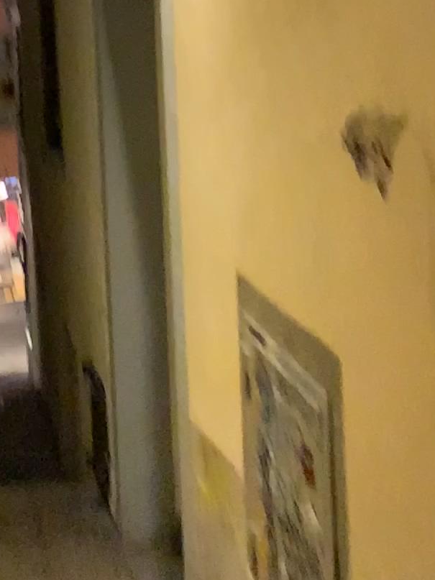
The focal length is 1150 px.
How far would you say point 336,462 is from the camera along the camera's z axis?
86.4 inches

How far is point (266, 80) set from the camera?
8.11ft

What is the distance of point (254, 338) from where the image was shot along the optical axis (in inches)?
105

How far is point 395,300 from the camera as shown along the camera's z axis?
182 cm

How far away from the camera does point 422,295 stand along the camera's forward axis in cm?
171

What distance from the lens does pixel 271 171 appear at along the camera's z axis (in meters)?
2.46

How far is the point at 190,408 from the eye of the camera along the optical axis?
370cm

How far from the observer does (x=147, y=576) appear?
481 cm

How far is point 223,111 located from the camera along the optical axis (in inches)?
118
